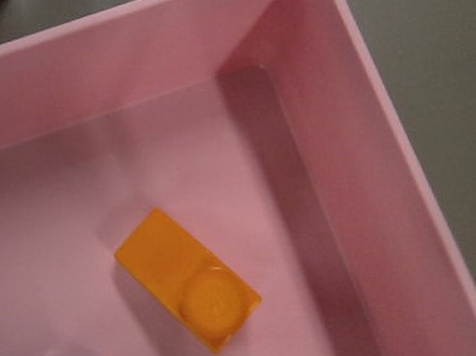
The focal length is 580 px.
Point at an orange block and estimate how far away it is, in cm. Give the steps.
Pixel: (206, 295)
Opposite edges: (163, 305), (211, 252)
Size in the image = √((211 − 163)² + (305 − 252)²) = 72 px
Real size ≈ 3.1 cm
Depth = focal length × real size / size in the image = 580 × 3.1 / 72 = 25.0 cm
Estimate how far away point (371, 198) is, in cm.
24.0
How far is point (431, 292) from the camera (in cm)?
21.4
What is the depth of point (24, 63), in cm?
23.0
